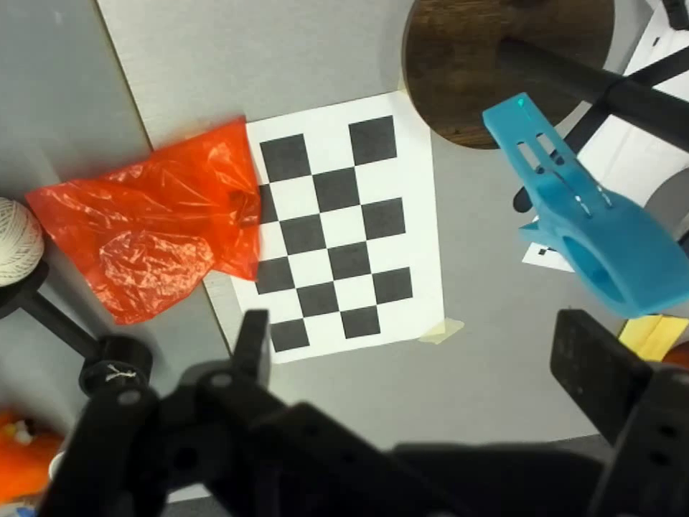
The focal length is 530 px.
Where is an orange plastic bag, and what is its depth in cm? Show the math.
Location: (163, 222)
Edges: (72, 262), (259, 195)
Size in the image = sqrt((259 - 72)^2 + (262 - 195)^2) = 199 px
Physical size: about 18.3 cm
Depth = focal length * physical size / size in the image = 530 * 18.3 / 199 = 48.7 cm
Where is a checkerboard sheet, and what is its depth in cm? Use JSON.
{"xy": [341, 236], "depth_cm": 52.2}
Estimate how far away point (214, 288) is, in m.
0.55
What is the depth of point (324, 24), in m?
0.42
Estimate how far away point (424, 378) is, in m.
0.63
